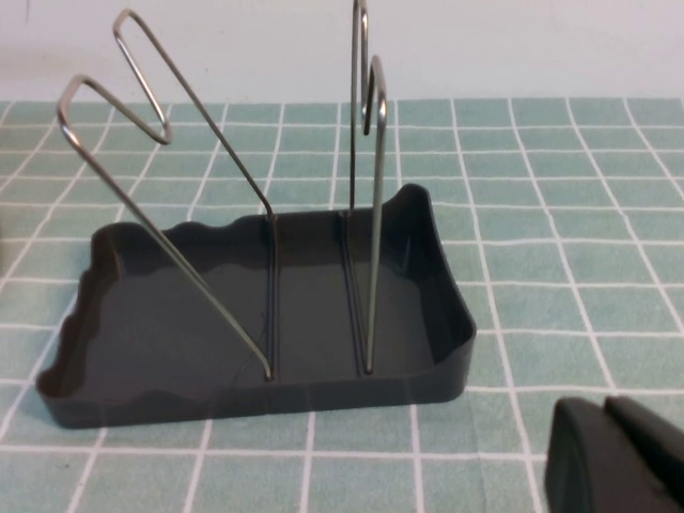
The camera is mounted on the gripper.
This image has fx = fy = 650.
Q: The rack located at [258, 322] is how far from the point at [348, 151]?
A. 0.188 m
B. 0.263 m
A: A
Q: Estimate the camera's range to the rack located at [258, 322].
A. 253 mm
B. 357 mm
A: B
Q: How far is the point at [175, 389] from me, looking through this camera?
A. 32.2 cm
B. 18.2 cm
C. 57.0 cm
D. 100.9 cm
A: A
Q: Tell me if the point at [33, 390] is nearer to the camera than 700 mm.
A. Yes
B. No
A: A
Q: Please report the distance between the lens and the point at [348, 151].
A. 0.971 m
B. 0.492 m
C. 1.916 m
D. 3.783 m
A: B
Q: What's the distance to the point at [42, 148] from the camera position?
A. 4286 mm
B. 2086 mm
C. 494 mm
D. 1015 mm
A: C
